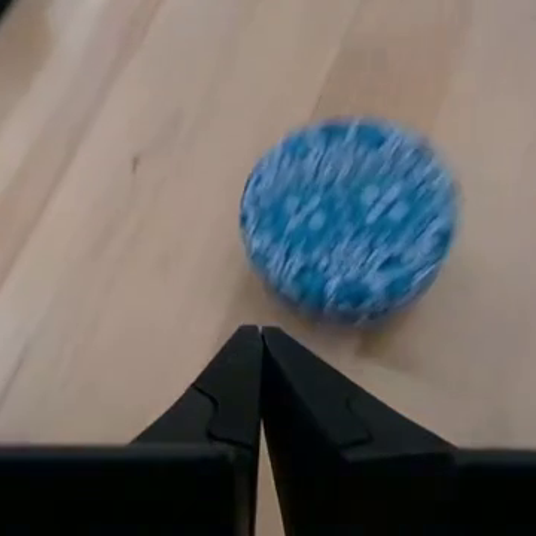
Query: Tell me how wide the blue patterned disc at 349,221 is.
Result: 6.1 cm
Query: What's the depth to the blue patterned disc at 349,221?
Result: 13.7 cm
